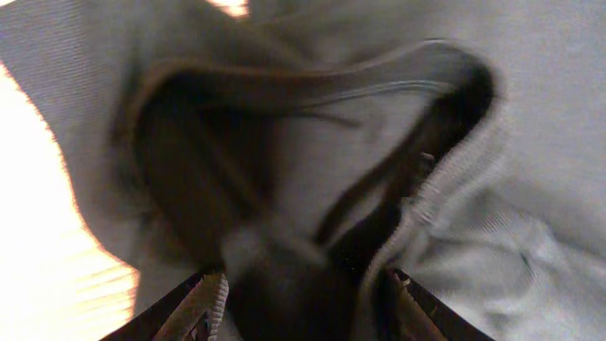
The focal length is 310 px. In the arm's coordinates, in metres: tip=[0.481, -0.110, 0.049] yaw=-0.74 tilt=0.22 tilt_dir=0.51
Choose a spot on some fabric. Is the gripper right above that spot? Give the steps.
Fabric: pixel (464, 231)
Spot straight below the gripper: (296, 235)
Offset right in the picture ≈ 0.071 m
Offset up in the picture ≈ -0.001 m
Picture right, in the arm's axes = (cos(yaw), sin(yaw)) = (cos(-0.74), sin(-0.74)) = (0.738, -0.674)
Picture up, in the arm's axes = (-sin(yaw), cos(yaw)) = (0.674, 0.738)
Move = offset right * picture right + offset up * picture up = 0.071 * (0.738, -0.674) + (-0.001) * (0.674, 0.738) = (0.052, -0.049) m
New position = tip + move = (0.481, -0.110) + (0.052, -0.049) = (0.533, -0.159) m
Distance to move = sqrt(0.052^2 + (-0.049)^2) = 0.071 m
Lined up (within 0.02 m)? 0.071 >= 0.02, so no
